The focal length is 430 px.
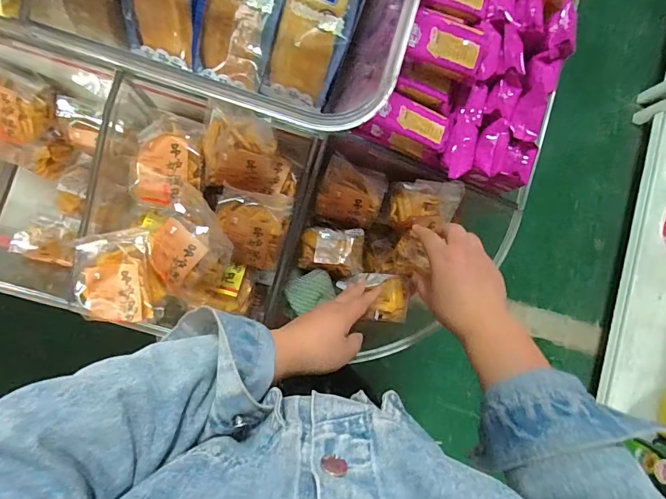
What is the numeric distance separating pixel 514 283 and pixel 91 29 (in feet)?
4.519

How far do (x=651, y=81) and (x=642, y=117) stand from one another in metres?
0.129

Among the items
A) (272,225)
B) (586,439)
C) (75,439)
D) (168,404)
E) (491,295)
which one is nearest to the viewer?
(75,439)

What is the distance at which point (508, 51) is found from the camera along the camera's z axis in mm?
527

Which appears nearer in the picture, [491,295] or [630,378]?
[491,295]

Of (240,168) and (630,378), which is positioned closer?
(240,168)

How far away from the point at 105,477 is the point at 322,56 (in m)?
0.417

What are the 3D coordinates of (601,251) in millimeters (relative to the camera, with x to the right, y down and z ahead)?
(933, 7, 1495)

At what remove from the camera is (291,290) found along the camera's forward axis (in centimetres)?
57.3

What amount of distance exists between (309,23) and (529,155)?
0.998 feet

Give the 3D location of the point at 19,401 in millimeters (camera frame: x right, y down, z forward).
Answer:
(-196, 95, 269)

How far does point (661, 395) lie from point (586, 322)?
298 millimetres

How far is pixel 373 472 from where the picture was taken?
0.831 ft

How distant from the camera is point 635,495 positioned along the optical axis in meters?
0.309

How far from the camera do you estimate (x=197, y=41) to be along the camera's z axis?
44.6cm

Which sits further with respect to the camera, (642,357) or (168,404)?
(642,357)

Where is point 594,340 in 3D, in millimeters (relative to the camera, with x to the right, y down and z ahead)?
(902, 315, 1482)

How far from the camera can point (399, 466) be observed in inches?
9.81

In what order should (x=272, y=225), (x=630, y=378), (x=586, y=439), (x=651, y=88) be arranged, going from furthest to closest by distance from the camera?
(x=651, y=88)
(x=630, y=378)
(x=272, y=225)
(x=586, y=439)

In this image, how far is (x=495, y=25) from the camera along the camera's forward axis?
0.525m

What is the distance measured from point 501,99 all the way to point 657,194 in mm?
1194

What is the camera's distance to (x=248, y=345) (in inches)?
13.84

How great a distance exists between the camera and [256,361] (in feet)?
1.151
